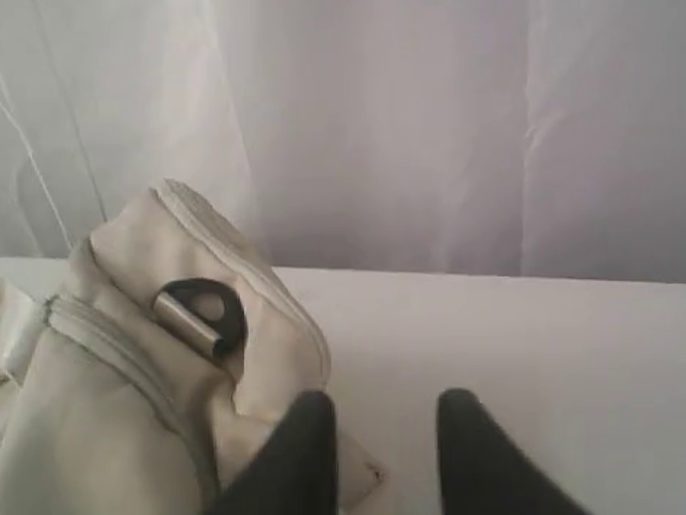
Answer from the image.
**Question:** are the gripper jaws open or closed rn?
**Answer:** open, with a gap between them

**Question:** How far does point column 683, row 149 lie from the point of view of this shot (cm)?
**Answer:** 55.2

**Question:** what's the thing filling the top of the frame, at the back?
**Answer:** pale hanging curtain

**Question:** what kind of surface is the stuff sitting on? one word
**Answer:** table

